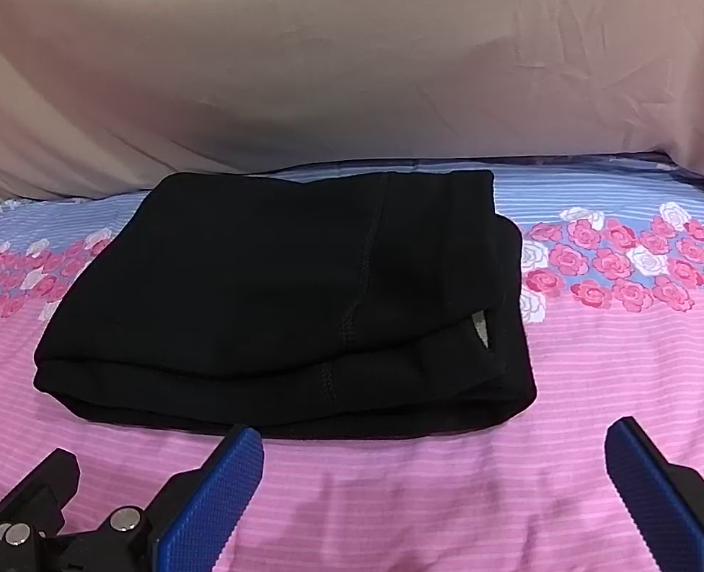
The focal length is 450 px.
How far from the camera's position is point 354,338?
7.92 inches

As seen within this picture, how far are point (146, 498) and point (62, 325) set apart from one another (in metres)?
0.11

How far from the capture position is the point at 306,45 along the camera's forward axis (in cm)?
28.4

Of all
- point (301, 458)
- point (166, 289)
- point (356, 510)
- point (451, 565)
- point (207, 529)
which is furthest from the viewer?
point (166, 289)

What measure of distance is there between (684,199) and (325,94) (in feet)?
1.16

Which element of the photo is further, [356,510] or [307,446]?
[307,446]

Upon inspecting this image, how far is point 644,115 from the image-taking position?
306 millimetres

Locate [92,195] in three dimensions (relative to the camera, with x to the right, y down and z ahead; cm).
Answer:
(-34.0, -11.4, 49.6)

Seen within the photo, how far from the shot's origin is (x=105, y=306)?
0.24 m

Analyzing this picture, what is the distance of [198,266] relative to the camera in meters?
0.26

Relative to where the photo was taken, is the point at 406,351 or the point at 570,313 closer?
the point at 406,351

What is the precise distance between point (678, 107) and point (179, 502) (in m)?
0.43

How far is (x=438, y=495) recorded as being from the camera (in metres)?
0.18

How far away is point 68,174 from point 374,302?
475mm

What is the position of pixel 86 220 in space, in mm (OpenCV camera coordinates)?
(-321, -78, 460)

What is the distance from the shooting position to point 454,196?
261 mm

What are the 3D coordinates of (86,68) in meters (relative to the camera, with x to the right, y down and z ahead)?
(-0.252, -0.193, 0.316)

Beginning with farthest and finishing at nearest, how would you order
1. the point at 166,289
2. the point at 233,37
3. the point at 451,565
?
the point at 233,37
the point at 166,289
the point at 451,565

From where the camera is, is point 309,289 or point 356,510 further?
point 309,289

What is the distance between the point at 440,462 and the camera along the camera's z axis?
19.9 centimetres

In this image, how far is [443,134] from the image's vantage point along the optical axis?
0.36 metres

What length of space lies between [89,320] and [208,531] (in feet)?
0.66

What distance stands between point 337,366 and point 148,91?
0.981ft
